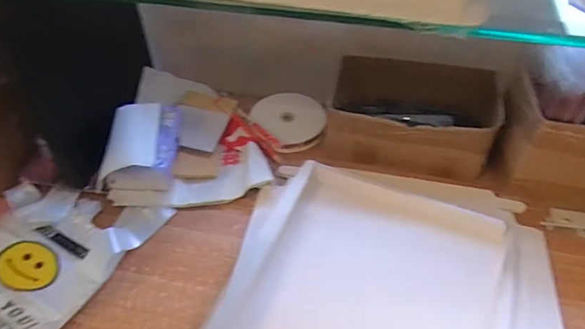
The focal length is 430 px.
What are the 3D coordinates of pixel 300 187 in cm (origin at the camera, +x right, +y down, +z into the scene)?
(1.2, 3.6, 67.8)

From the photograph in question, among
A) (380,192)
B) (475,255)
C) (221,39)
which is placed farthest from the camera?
(221,39)

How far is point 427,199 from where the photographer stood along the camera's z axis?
658mm

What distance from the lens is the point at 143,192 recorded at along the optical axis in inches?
26.99

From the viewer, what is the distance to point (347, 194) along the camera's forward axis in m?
0.673

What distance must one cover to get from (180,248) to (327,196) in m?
0.240

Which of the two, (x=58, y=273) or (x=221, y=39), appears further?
(x=221, y=39)

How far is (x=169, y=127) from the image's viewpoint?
0.715m

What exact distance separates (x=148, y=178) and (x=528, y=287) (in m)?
0.568

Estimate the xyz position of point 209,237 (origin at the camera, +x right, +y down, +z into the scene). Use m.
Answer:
(-0.128, 0.113, 0.666)

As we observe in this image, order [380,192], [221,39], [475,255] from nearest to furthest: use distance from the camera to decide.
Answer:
[475,255] < [380,192] < [221,39]

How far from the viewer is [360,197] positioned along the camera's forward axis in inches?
26.43

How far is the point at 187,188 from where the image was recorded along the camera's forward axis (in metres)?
0.716

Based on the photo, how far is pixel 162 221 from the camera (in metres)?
0.678

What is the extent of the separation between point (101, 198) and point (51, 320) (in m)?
0.198

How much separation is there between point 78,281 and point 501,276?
58.2cm

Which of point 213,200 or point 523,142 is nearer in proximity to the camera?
point 523,142

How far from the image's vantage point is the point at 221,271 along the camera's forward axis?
2.056 ft

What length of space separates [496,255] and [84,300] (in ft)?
1.863

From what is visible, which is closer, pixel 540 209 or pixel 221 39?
pixel 540 209

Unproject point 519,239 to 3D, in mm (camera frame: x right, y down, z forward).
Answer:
(332, 110, 629)

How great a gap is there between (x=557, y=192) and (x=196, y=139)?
1.946 feet

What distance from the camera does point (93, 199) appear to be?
2.321 feet
